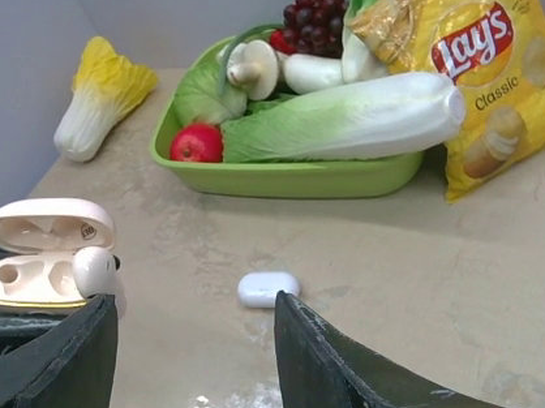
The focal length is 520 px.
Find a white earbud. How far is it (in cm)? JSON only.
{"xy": [93, 263], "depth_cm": 17.8}
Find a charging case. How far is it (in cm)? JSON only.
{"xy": [44, 228], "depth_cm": 19.3}
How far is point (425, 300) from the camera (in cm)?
48.8
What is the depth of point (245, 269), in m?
0.593
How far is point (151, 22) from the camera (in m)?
0.881
